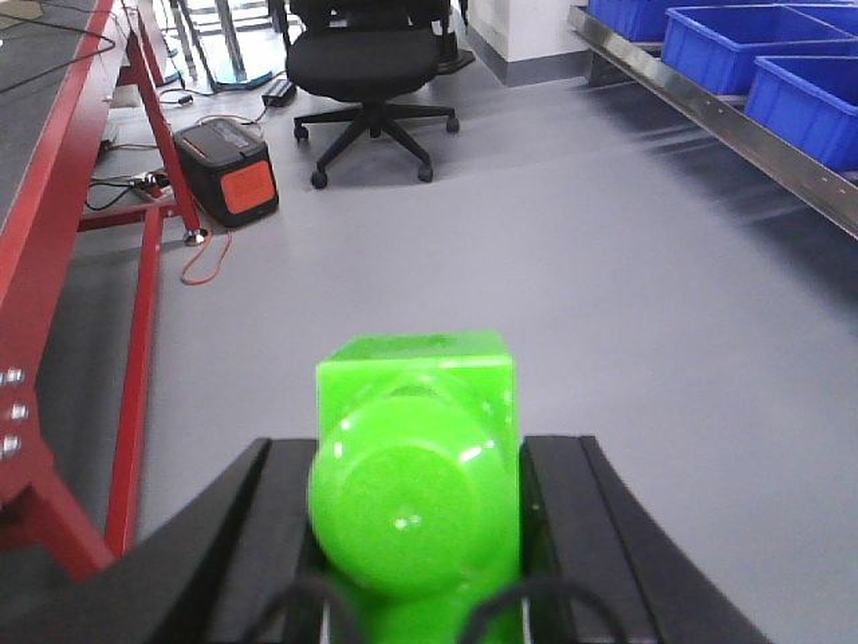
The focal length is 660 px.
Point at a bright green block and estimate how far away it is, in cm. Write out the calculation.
Position in the image: (416, 468)
Edges: (310, 490), (517, 486)
Size in the image = √((517 - 310)² + (490 - 486)²) = 207 px
Actual size ≈ 2.8 cm
Distance = focal length × actual size / size in the image = 660 × 2.8 / 207 = 8.9 cm
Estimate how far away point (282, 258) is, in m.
2.04
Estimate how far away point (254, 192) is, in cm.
213.4
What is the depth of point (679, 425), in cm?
148.6
